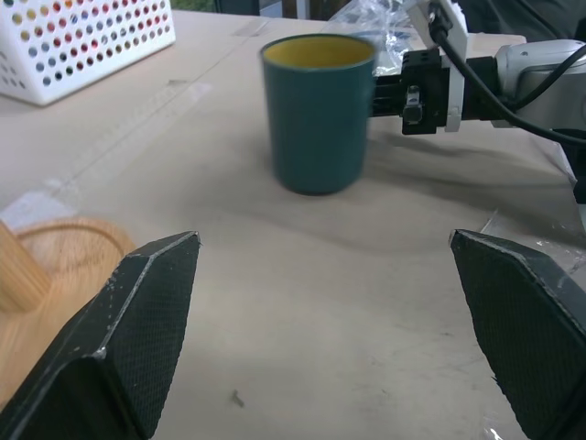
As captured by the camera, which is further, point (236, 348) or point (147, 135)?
point (147, 135)

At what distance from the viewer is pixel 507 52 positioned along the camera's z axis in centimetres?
25.1

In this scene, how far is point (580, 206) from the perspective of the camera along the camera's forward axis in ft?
0.814

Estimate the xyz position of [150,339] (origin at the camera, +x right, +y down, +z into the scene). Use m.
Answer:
(-0.027, 0.023, 0.069)

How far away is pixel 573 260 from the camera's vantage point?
214 mm

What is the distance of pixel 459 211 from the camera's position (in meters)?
0.248

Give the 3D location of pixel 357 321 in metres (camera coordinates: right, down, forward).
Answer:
(0.034, 0.053, 0.191)

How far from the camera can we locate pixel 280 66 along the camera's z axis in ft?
0.717

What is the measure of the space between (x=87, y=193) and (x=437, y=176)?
0.271 meters

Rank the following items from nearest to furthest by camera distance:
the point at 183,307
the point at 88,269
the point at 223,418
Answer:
the point at 183,307, the point at 223,418, the point at 88,269

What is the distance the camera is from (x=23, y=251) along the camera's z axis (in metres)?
0.194

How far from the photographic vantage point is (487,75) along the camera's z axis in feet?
0.841

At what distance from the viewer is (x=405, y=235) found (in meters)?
0.235

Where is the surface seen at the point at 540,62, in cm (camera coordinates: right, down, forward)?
(16.7, -10.7, 24.0)

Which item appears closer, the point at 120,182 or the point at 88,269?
the point at 88,269

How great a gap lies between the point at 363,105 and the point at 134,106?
271mm

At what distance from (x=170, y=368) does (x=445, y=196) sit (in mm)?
233

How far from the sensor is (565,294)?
64 mm

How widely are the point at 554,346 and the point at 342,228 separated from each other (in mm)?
181

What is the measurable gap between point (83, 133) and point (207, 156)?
0.464 feet

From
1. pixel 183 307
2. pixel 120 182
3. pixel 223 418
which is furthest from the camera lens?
pixel 120 182

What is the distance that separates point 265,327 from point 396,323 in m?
0.069

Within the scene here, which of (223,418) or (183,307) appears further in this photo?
(223,418)
